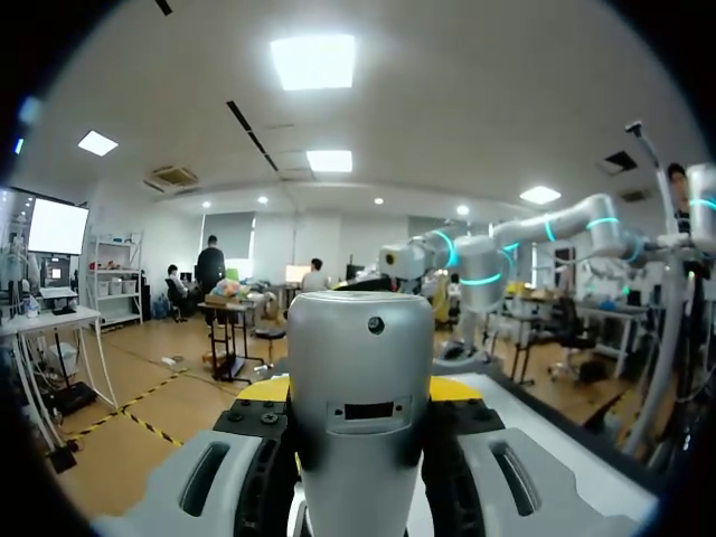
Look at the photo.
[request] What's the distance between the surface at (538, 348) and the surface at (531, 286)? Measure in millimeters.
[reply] It comes to 1604 millimeters.
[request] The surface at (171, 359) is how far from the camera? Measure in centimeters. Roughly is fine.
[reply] Close to 194 centimeters.
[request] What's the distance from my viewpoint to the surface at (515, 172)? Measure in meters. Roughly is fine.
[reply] 2.77 meters.
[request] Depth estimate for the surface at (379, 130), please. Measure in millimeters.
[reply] Looks like 2271 millimeters.
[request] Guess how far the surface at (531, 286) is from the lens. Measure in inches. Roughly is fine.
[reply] Somewhere near 159 inches.
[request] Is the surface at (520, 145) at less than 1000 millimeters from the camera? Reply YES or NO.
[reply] NO
